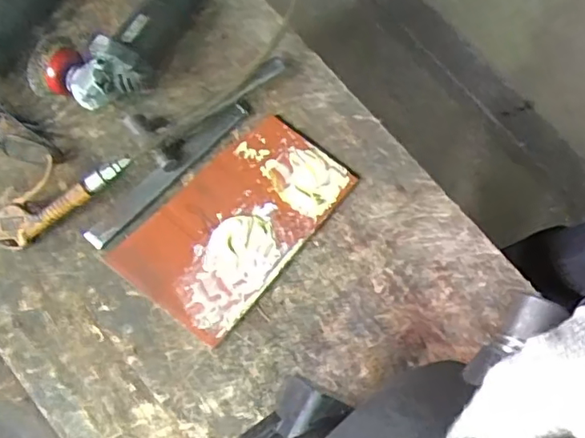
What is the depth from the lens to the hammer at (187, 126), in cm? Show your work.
Edges: (129, 130), (286, 65)
Real size across the view ≈ 23.6 cm
Size in pixels = √((286 - 129)² + (130 - 65)²) = 170 px
Focal length ≈ 560 px
Depth = focal length × real size / size in pixels = 560 × 23.6 / 170 = 77.7 cm
